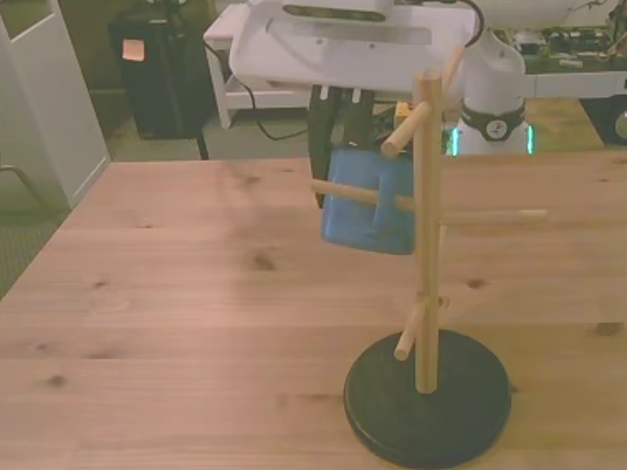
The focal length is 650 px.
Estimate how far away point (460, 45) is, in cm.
52.7
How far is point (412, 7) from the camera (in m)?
0.537
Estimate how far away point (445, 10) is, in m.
0.533
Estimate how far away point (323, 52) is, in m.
0.543
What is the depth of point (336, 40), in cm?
54.3
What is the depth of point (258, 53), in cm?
55.1
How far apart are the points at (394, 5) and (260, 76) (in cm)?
13.3
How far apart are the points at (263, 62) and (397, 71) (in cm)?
11.5
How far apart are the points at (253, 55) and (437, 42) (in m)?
0.156
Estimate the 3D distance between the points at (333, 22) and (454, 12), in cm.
10.2
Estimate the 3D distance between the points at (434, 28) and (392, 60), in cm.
4.2
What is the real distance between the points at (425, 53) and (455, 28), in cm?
3.1
